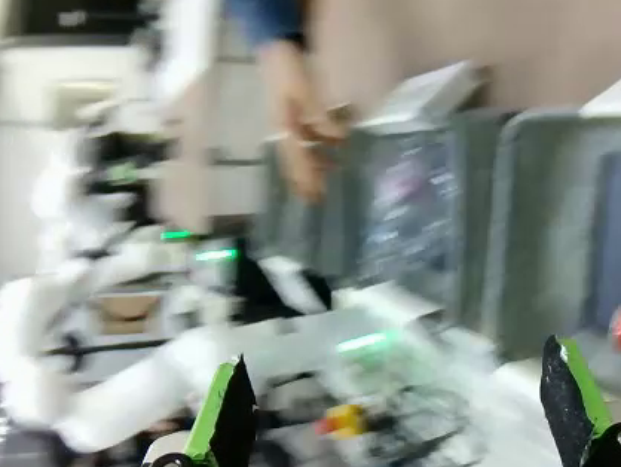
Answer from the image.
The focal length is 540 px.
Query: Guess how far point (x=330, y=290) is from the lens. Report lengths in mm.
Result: 989
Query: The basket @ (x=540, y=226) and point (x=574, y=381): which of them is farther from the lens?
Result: basket @ (x=540, y=226)
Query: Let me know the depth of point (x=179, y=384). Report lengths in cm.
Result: 93.9
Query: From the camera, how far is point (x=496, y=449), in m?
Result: 0.783
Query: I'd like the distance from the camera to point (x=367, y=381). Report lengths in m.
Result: 1.070
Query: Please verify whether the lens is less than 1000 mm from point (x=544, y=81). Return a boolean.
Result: True
